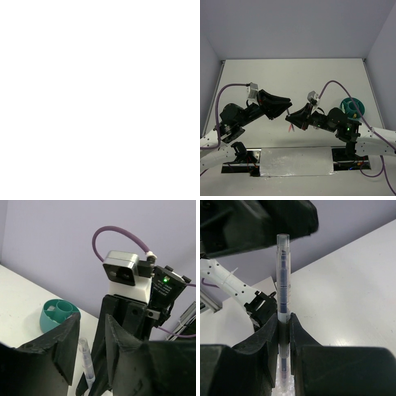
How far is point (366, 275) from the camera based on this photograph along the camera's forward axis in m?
0.568

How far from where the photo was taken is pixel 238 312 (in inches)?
26.63

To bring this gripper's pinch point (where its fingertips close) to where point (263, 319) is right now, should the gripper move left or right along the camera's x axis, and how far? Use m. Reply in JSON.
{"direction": "left", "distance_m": 0.083}

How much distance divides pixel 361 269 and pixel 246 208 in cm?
57.9

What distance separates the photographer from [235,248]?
4.29 inches

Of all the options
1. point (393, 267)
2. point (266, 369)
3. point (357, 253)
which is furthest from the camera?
point (357, 253)

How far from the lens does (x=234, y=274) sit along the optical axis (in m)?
0.702

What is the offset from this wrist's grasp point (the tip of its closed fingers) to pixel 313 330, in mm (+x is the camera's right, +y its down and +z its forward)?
(60, 81, 346)

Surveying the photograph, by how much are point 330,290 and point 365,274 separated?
5.31 inches

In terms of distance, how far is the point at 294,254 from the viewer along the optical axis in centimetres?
73.3

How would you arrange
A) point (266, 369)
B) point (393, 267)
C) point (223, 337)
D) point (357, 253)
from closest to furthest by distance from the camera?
point (266, 369) < point (393, 267) < point (223, 337) < point (357, 253)

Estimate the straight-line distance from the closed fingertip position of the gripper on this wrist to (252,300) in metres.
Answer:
0.316

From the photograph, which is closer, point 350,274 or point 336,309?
point 336,309

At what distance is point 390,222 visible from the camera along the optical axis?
0.730 m

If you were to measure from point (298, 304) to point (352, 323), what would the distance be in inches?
8.05

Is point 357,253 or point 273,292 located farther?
point 357,253

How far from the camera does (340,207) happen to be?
0.667 meters

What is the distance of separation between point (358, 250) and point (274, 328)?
0.670 meters

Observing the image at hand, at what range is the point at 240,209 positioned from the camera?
0.282 feet

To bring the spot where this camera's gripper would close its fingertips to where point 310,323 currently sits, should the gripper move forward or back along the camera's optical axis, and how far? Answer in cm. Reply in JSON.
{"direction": "forward", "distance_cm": 36.7}

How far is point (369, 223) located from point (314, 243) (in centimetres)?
28.4

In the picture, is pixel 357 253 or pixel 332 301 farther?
pixel 357 253

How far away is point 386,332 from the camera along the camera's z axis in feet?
1.370

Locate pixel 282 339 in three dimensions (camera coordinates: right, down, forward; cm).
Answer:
(-1.0, 2.9, 11.1)

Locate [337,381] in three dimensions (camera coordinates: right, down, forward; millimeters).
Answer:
(7, 15, 30)

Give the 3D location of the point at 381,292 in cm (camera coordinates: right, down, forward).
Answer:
(25.7, -1.7, 50.0)
